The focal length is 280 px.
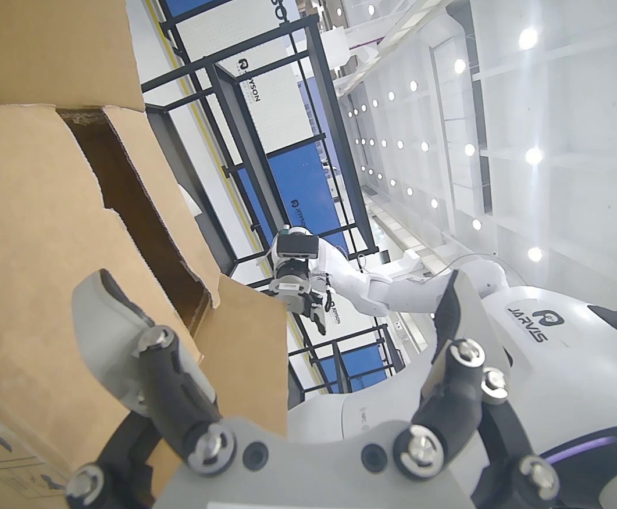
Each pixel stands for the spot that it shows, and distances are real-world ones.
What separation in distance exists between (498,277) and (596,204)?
498.0 centimetres

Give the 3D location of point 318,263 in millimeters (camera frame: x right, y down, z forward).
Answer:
(21, 18, 567)

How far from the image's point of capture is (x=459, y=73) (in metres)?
4.640

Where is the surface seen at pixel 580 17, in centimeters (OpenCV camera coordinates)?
(341.9, -300.2, 306.4)

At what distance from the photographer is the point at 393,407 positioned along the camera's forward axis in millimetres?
425

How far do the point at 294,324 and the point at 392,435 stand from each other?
383.5 centimetres

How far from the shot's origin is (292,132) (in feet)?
9.439

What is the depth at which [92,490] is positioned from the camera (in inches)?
2.37

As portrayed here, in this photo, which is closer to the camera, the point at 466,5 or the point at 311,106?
the point at 311,106

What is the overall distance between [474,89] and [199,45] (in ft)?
14.596

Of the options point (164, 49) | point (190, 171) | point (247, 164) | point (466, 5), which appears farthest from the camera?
point (466, 5)

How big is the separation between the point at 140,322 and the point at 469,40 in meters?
6.130

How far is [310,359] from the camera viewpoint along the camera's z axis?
12.091 ft

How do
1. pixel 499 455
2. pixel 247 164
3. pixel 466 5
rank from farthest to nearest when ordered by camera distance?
1. pixel 466 5
2. pixel 247 164
3. pixel 499 455

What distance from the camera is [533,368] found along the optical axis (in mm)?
307

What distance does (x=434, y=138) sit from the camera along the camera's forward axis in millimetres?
5488

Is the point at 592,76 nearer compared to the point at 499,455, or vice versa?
the point at 499,455

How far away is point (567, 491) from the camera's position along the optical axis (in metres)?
0.269

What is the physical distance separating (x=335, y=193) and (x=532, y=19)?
11.642ft

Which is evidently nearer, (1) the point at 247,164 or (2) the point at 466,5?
(1) the point at 247,164

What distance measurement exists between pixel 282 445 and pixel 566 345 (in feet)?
1.330

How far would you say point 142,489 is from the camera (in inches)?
2.76

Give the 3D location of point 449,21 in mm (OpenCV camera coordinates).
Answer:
(2342, -3898, 4421)
